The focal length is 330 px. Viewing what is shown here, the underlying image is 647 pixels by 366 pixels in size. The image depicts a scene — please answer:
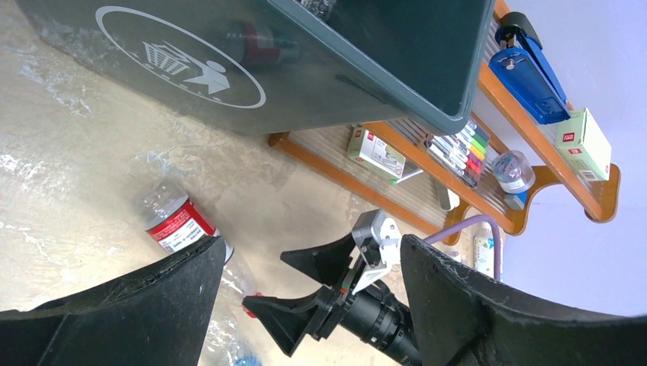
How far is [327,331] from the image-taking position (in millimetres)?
352

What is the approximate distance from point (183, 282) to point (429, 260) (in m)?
0.080

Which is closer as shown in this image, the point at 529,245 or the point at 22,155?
the point at 22,155

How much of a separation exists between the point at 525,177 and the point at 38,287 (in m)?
0.710

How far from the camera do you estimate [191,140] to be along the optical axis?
0.446 meters

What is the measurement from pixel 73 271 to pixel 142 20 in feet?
1.023

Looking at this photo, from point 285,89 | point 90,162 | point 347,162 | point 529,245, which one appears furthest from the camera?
point 529,245

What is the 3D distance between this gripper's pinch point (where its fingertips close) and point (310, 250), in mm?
280

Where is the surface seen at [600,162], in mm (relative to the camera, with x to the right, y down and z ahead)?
(375, -33, 448)

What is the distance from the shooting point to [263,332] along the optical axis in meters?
0.509

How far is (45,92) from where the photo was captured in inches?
14.04

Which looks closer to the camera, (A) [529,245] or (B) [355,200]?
(B) [355,200]

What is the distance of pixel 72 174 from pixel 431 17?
41.1 centimetres

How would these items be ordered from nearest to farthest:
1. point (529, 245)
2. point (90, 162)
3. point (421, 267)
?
point (421, 267)
point (90, 162)
point (529, 245)

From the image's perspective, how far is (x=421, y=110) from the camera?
0.194 meters

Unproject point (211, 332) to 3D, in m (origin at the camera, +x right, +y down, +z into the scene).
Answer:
(-0.164, 0.206, 0.461)

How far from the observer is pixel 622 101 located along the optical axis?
1.663 feet

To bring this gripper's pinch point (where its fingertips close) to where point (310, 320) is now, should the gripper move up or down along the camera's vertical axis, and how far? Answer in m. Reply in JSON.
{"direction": "down", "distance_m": 0.105}

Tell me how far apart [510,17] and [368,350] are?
591 millimetres

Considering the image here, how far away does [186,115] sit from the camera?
0.441 m

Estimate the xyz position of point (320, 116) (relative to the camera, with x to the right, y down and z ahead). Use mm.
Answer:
(-7, -59, 274)

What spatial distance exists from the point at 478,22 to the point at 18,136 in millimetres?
456

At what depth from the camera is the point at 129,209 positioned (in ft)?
1.324

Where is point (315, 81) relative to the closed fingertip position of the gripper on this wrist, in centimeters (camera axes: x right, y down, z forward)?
(-0.1, -9.1, 6.2)

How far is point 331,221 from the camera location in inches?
22.96

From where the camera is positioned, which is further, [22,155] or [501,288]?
[22,155]

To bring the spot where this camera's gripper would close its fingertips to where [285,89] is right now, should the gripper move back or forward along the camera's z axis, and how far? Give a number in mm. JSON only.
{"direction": "forward", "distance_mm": 91}
